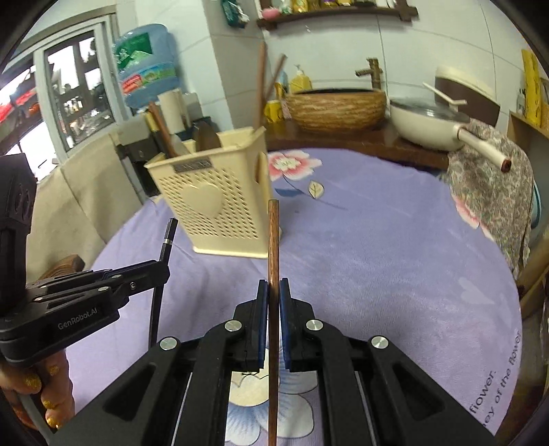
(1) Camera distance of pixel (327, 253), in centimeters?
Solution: About 26.4 centimeters from the camera.
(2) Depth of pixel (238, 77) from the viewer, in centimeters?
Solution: Around 72.9 centimeters.
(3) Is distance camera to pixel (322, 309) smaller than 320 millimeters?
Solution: Yes.
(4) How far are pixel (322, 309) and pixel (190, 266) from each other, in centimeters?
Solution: Roughly 19.7 centimeters in a straight line.
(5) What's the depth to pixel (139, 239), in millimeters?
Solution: It's 369 millimeters away.
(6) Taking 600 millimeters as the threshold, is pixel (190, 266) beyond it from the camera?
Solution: No.
